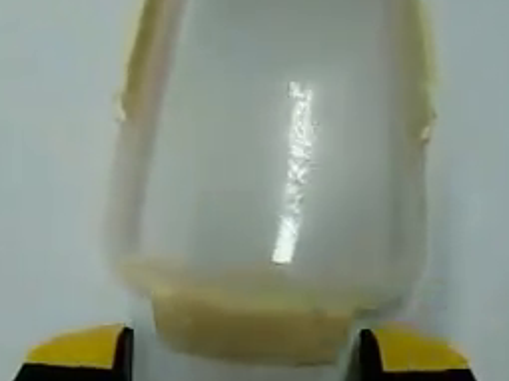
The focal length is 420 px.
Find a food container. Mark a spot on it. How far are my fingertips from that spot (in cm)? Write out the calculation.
Where the fingertips would meet: pixel (242, 298), depth ≈ 12.4 cm
Food container: pixel (266, 216), depth ≈ 14.5 cm
Forward = object depth - fingertip depth = 14.5 - 12.4 = 2.1 cm
Right of the fingertips ≈ 0.8 cm
Down from the fingertips ≈ -2.2 cm
Straight-line distance = √(forward² + right² + down²) = √(2.1² + 0.8² + (-2.2)²) = 3.1 cm
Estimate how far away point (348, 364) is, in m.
0.124
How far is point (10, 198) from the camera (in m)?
0.156
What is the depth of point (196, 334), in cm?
13.2
